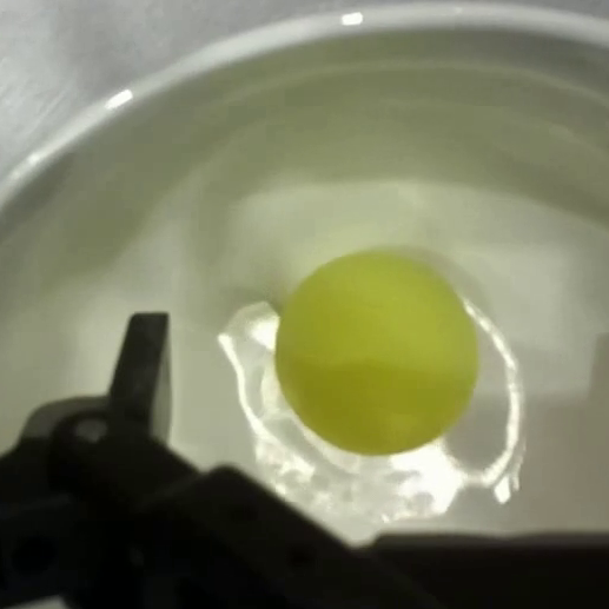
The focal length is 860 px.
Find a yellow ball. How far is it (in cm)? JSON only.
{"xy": [377, 342], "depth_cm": 15.9}
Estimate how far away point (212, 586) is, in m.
0.086
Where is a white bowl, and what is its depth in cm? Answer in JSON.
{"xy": [518, 141], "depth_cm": 15.2}
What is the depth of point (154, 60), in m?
0.191
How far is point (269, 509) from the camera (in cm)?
9.2
